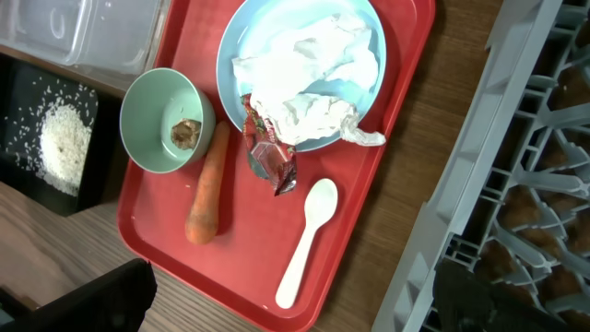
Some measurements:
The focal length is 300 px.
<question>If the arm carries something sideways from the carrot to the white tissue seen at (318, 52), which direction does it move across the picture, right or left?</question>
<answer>right</answer>
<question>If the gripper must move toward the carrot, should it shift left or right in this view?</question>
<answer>left</answer>
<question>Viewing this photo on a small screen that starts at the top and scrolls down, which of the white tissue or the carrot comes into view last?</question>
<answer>the carrot</answer>
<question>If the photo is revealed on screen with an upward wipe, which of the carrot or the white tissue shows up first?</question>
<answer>the carrot</answer>
